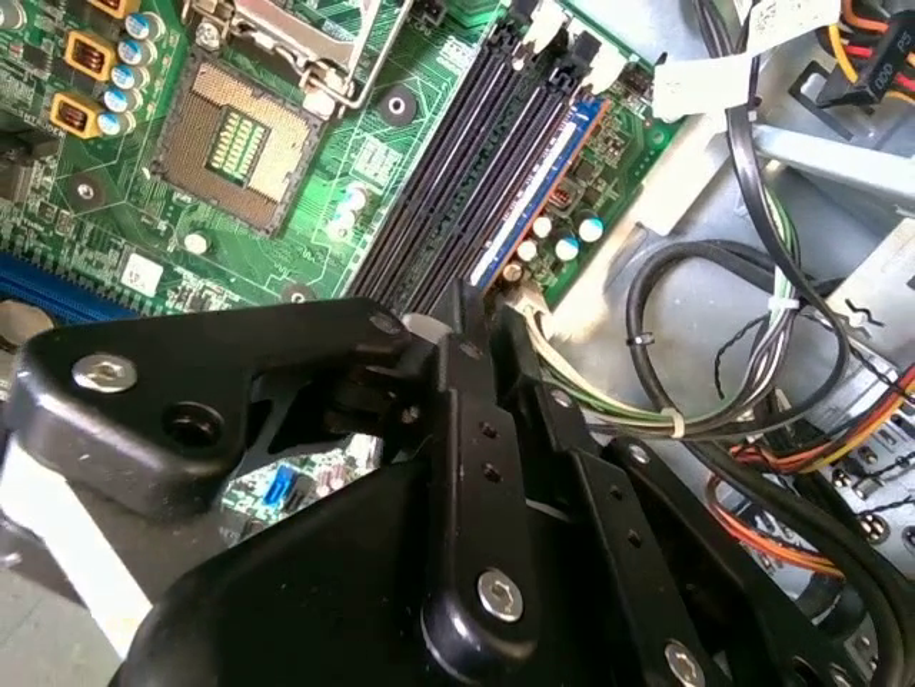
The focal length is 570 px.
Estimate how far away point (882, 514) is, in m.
0.216
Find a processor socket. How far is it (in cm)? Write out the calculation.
Position in the image: (236, 143)
Endpoints: (171, 113), (301, 178)
Span in the image = √((301 − 171)² + (178 − 113)²) = 145 px
True span ≈ 4.3 cm
Depth = focal length × true span / span in the image = 570 × 4.3 / 145 = 16.9 cm
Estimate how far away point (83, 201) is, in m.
0.185
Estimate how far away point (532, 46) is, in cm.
15.6
